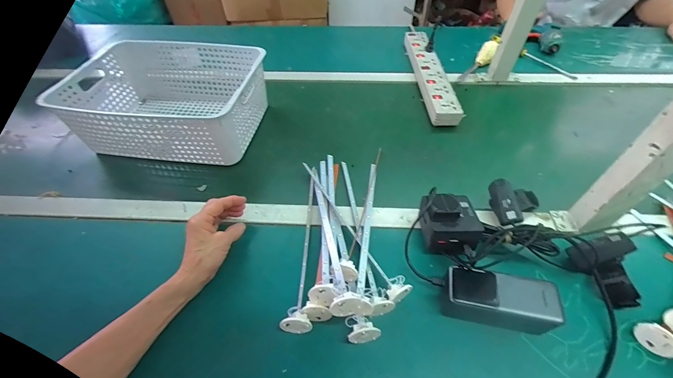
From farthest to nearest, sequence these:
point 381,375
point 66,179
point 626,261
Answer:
point 66,179
point 626,261
point 381,375

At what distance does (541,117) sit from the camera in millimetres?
696

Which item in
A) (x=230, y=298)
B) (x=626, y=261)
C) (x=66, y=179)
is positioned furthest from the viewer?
(x=66, y=179)

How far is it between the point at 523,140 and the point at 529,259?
0.283 meters

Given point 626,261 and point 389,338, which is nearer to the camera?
point 389,338

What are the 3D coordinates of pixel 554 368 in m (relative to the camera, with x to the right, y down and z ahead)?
(0.259, 0.214, 0.362)

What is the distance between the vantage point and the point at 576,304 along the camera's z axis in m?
0.411

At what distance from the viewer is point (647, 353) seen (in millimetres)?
372

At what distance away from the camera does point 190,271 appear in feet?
1.305

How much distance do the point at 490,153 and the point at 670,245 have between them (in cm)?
29.2

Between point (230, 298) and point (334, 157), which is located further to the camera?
point (334, 157)

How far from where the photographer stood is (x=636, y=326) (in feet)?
1.252

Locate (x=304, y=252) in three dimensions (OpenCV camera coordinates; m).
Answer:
(-0.047, 0.095, 0.453)

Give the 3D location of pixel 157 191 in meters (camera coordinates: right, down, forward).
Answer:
(-0.331, 0.005, 0.565)

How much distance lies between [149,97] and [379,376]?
2.617 ft

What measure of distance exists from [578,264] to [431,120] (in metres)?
0.368

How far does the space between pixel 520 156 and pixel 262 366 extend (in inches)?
22.56

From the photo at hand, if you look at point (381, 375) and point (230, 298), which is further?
point (230, 298)

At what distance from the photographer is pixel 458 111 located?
64.2 centimetres

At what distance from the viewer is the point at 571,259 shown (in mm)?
433

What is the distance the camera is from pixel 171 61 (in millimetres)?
686

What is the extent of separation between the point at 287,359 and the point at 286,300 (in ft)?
0.228

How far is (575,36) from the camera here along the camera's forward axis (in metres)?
0.939
